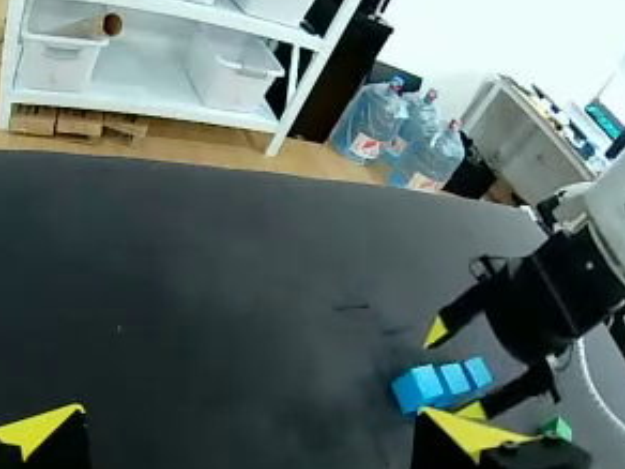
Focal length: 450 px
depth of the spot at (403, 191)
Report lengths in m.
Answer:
0.658 meters
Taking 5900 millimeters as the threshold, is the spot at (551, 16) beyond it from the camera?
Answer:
no
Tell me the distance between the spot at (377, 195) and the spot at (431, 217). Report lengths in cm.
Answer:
9.8 centimeters
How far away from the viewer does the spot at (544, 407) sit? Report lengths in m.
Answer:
0.479 meters
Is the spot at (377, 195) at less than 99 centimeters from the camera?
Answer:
yes
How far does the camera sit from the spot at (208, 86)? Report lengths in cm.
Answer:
160.5 centimeters
